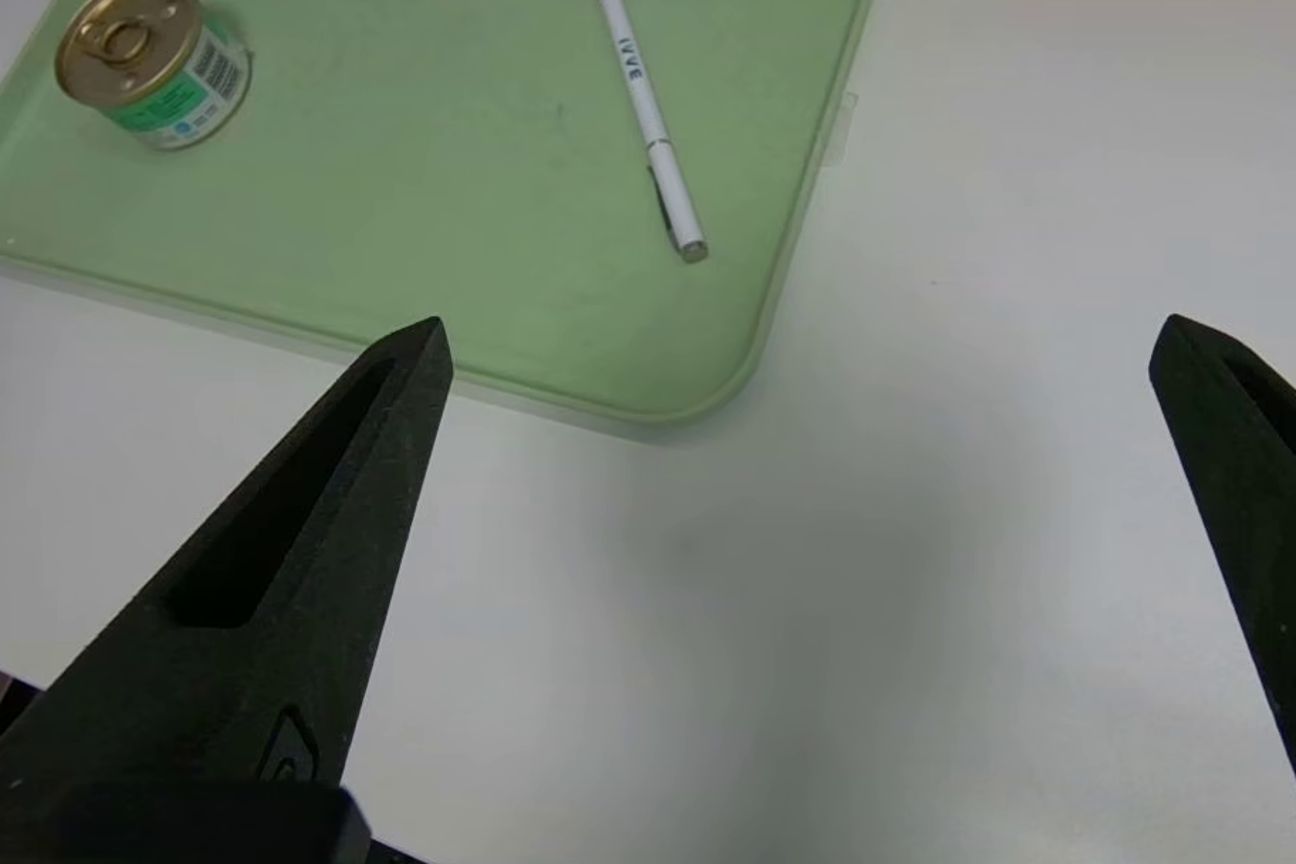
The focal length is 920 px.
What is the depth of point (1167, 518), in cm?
26.1
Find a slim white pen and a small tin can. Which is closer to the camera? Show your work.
Slim white pen: at (676, 200), depth: about 31.8 cm
Small tin can: at (152, 63), depth: about 36.3 cm
Compare the depths: 31.8 < 36.3
Closer: slim white pen
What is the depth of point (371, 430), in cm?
9.5
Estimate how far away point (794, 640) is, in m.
0.272
